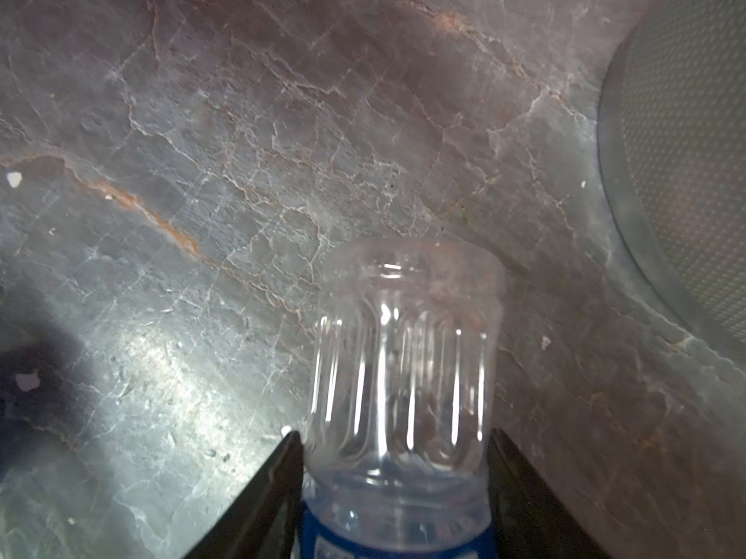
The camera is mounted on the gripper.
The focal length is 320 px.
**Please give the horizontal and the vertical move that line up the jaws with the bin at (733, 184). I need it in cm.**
12.5 cm right, 6.3 cm up

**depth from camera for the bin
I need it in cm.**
11.3 cm

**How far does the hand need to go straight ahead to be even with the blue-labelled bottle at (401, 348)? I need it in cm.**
4.5 cm

